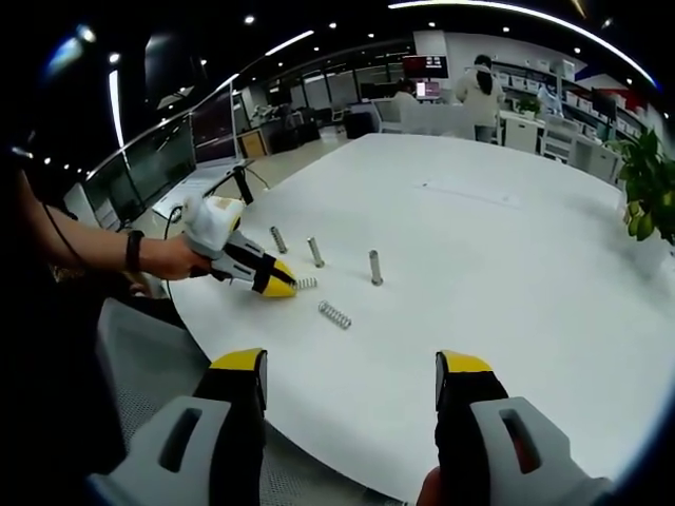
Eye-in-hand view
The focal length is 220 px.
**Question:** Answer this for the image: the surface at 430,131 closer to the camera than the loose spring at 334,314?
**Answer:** no

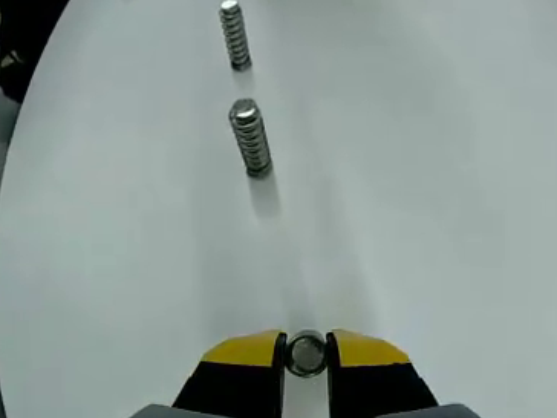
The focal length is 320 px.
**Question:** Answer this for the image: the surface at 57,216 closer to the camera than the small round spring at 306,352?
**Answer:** no

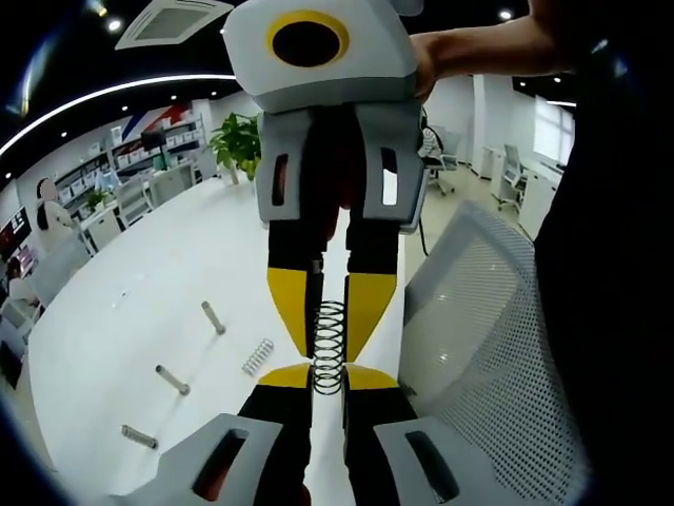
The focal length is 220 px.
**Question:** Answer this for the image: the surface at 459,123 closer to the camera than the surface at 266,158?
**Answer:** no

